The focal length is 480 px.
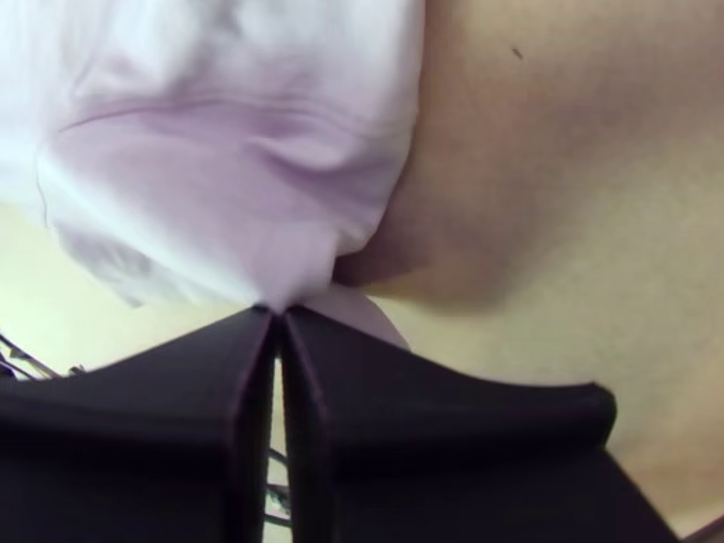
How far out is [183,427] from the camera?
0.04 m

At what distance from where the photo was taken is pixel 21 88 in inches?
6.72

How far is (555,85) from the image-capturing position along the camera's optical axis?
0.11 m

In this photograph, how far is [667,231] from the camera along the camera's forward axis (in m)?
0.12

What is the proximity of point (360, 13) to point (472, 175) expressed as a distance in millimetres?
56

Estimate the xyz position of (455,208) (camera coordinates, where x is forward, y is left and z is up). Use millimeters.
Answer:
(143, -29, 18)

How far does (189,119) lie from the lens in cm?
14.0

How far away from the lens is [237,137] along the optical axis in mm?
136

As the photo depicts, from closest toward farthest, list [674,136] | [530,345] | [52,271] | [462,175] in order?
[674,136] → [462,175] → [530,345] → [52,271]

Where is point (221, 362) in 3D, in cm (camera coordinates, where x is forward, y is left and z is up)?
(6.5, 1.9, -1.3)

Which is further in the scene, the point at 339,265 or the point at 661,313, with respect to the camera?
the point at 339,265

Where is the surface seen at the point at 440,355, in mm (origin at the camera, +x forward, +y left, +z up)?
(181, -30, -32)

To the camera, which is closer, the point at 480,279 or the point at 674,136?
the point at 674,136

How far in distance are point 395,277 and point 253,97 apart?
0.08 metres

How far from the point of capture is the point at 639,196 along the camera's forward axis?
119mm

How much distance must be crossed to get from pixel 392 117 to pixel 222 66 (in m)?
0.05

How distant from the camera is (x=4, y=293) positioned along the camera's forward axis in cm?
36.1

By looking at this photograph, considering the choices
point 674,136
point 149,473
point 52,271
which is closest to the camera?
point 149,473

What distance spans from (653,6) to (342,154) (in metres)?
0.09

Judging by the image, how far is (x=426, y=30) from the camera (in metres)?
0.11

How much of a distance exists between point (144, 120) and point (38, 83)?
0.08 meters

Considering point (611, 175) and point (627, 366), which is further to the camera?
point (627, 366)

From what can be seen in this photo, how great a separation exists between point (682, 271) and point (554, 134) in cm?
6.2
